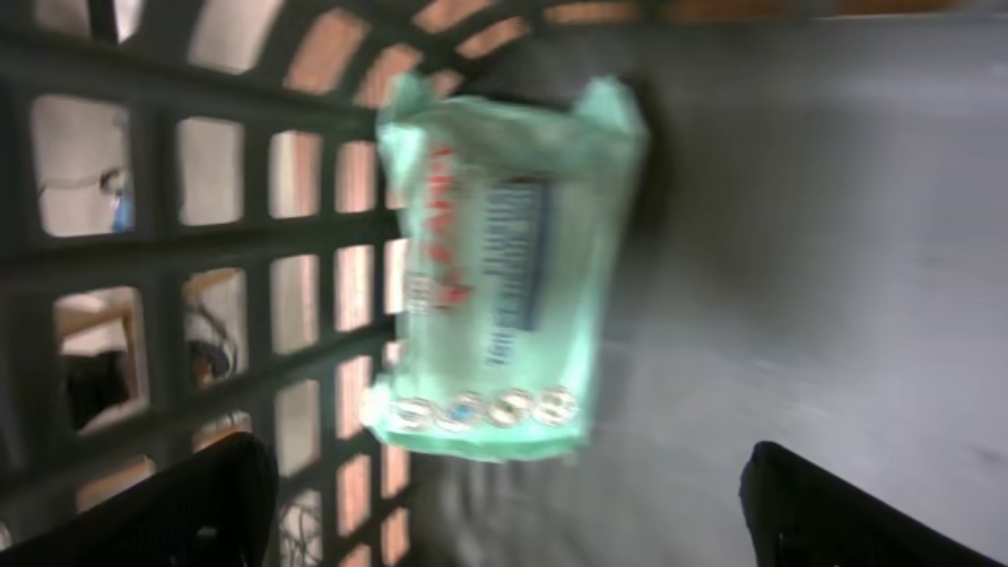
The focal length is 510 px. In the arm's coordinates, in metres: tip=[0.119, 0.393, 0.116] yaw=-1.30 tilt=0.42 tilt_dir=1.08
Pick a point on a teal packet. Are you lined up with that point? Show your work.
Teal packet: pixel (512, 175)
Where the gripper would land: (564, 369)
Gap right in the picture ≈ -0.013 m
Gap up in the picture ≈ 0.054 m
Picture right, in the arm's axes = (cos(yaw), sin(yaw)) = (cos(-1.30), sin(-1.30)) = (0.267, -0.964)
Picture up, in the arm's axes = (-sin(yaw), cos(yaw)) = (0.964, 0.267)
Move = gap right × picture right + gap up × picture up = -0.013 × (0.267, -0.964) + 0.054 × (0.964, 0.267) = (0.049, 0.027) m
New position = tip + move = (0.119, 0.393) + (0.049, 0.027) = (0.168, 0.420) m
Distance to move = √(0.049² + 0.027²) = 0.056 m
Lined up (within 0.02 m)? 0.056 ≥ 0.02, so no
